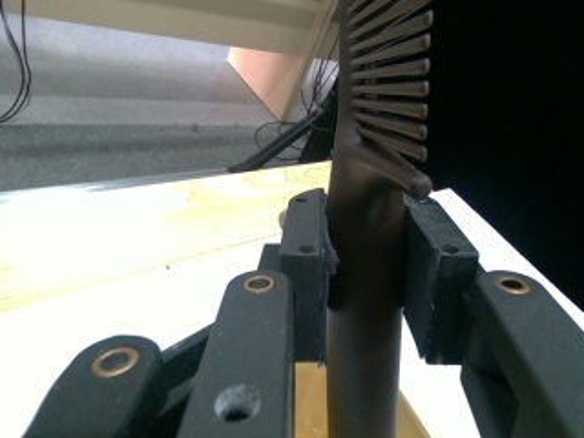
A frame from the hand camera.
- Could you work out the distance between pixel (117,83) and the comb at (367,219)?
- Estimated: 181.4 centimetres.
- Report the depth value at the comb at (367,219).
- Somewhere near 9.0 centimetres.
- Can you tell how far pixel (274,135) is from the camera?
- Roughly 180.6 centimetres from the viewpoint.
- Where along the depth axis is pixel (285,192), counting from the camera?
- About 42.4 centimetres from the camera.
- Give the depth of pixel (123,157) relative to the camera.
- Somewhere near 137.2 centimetres.
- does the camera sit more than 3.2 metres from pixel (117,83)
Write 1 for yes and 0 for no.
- 0
